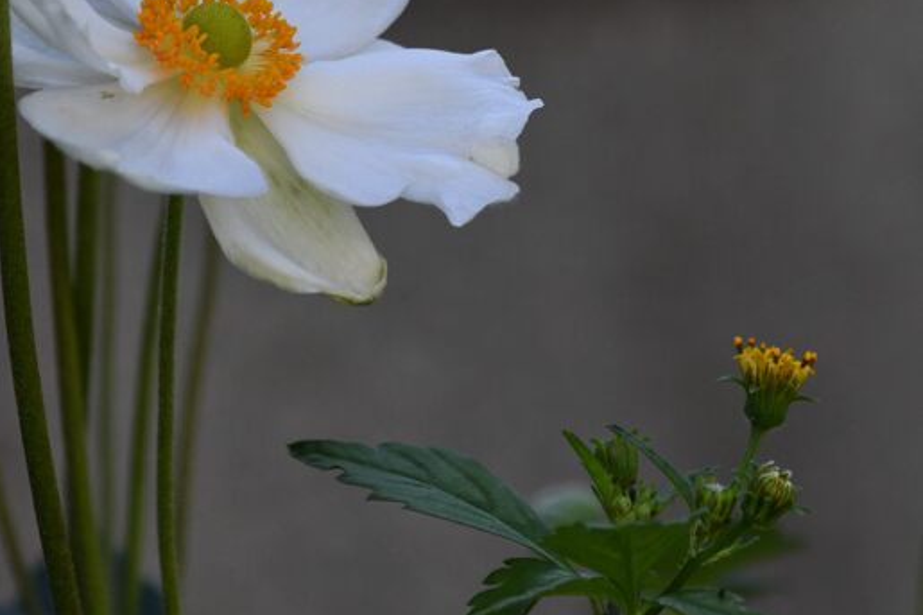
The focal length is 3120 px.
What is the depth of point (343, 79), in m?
0.346
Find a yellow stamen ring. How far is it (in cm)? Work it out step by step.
Location: (219, 42)
Edge pixels: (138, 8), (296, 74)
Span in pixels = sqrt((296 - 138)^2 + (74 - 8)^2) = 171 px
True span ≈ 1.9 cm
Distance from the camera = focal length * true span / span in pixels = 3120 * 1.9 / 171 = 34.7 cm
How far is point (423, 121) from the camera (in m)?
0.339
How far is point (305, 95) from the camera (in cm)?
34.6
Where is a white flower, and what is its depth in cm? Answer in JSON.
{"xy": [246, 43], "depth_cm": 34.5}
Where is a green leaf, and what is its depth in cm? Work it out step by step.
Location: (432, 486)
Edge pixels: (300, 441), (554, 537)
Span in pixels = sqrt((554 - 300)^2 + (537 - 441)^2) = 272 px
True span ≈ 2.9 cm
Distance from the camera = focal length * true span / span in pixels = 3120 * 2.9 / 272 = 33.3 cm
